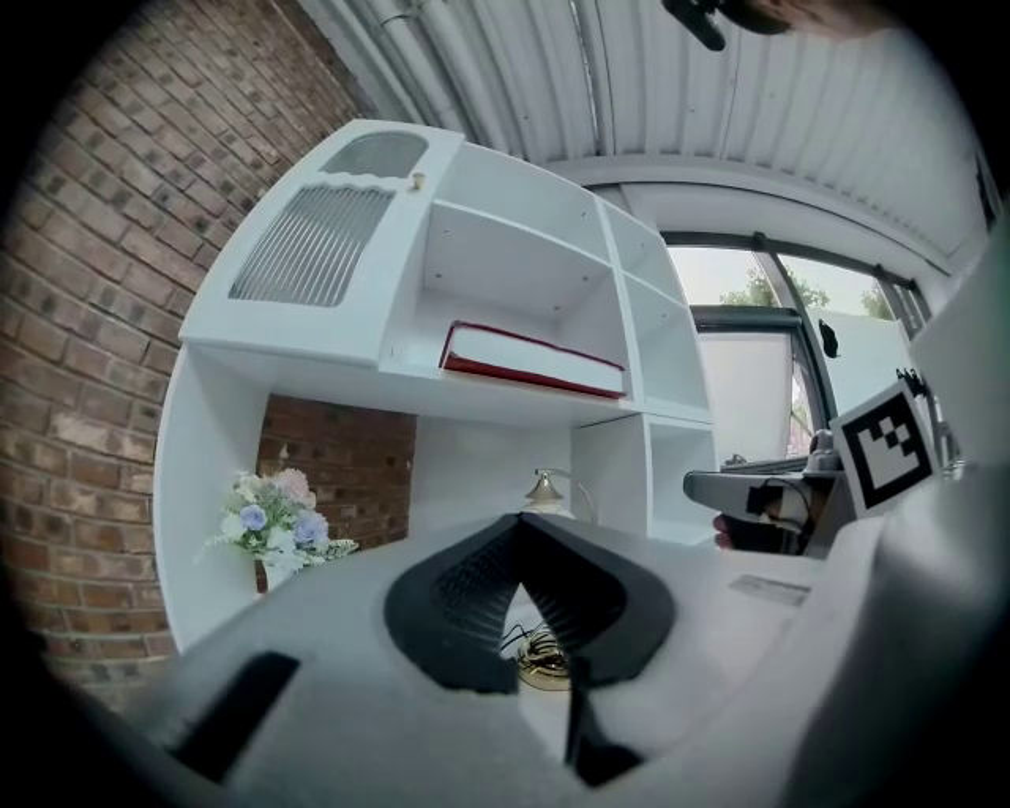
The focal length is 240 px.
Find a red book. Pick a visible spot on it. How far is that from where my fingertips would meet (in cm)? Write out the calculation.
Where the fingertips would meet: at (526, 508), depth ≈ 11.0 cm
Red book: at (531, 359), depth ≈ 29.6 cm
Forward = object depth − fingertip depth = 29.6 − 11.0 = 18.6 cm
Right of the fingertips ≈ 1.9 cm
Down from the fingertips ≈ -10.4 cm
Straight-line distance = √(forward² + right² + down²) = √(18.6² + 1.9² + (-10.4)²) = 21.4 cm
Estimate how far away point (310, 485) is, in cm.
52.7
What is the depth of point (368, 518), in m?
0.71
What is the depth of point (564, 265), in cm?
47.2
